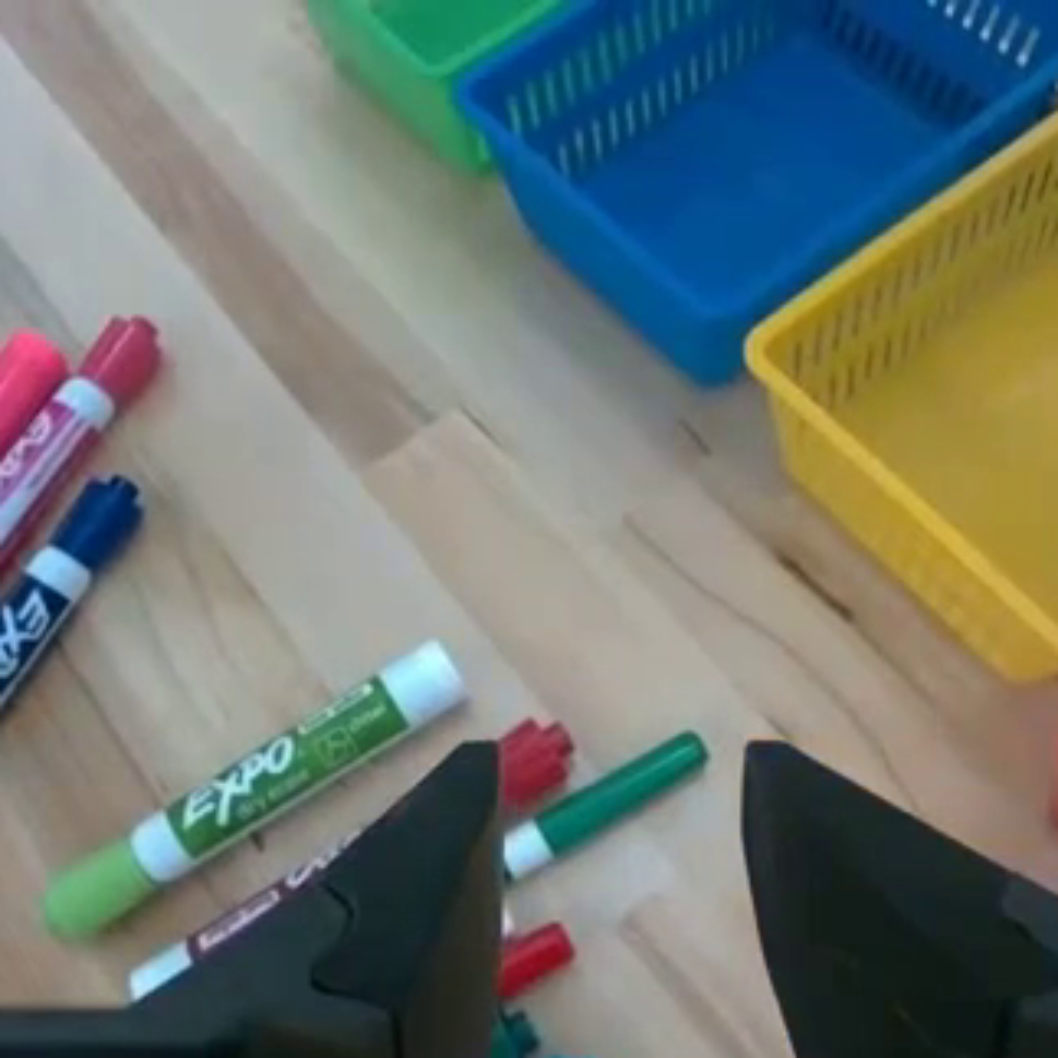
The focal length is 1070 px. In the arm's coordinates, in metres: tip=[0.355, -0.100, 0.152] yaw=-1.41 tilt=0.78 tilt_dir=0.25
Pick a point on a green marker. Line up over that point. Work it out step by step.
Green marker: at (257, 794)
Where the gripper would land: (624, 946)
Gap right in the picture ≈ -0.091 m
Gap up in the picture ≈ 0.036 m
Picture right, in the arm's axes = (cos(yaw), sin(yaw)) = (cos(-1.41), sin(-1.41)) = (0.160, -0.987)
Picture up, in the arm's axes = (-sin(yaw), cos(yaw)) = (0.987, 0.160)
Move = gap right · picture right + gap up · picture up = -0.091 · (0.160, -0.987) + 0.036 · (0.987, 0.160) = (0.021, 0.096) m
New position = tip + move = (0.355, -0.100) + (0.021, 0.096) = (0.376, -0.004) m
Distance to move = √(0.021² + 0.096²) = 0.098 m
Lined up before moving (within 0.02 m)? 0.098 ≥ 0.02, so no
